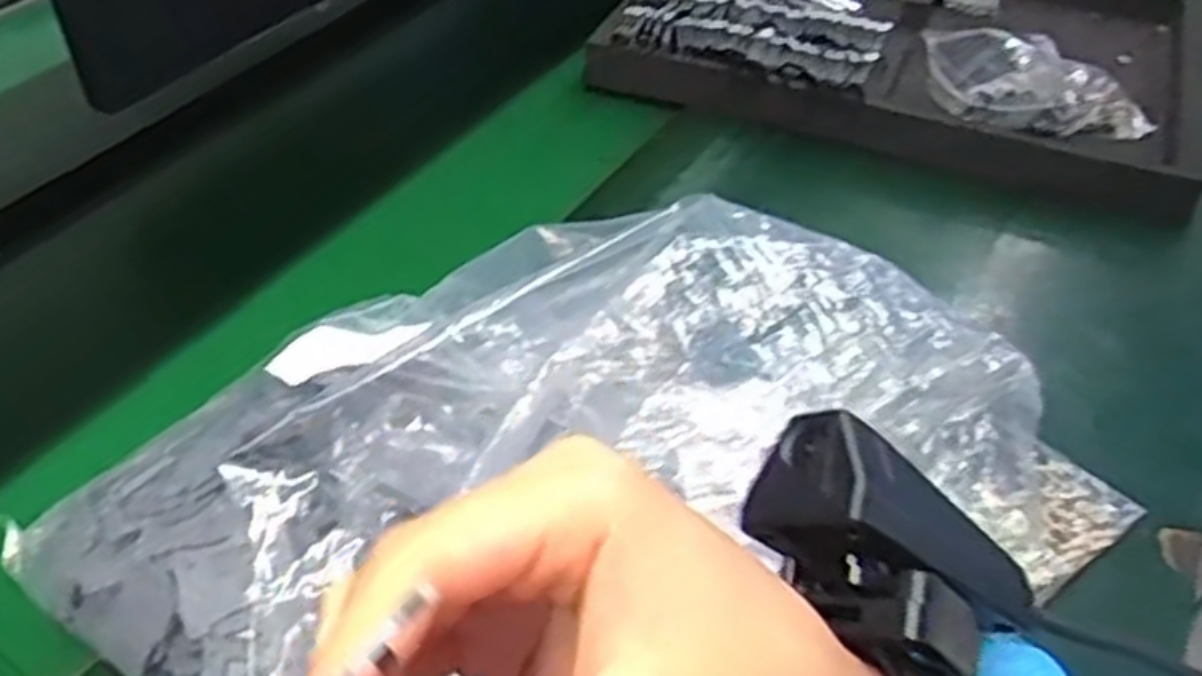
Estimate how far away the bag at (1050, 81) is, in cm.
72.9
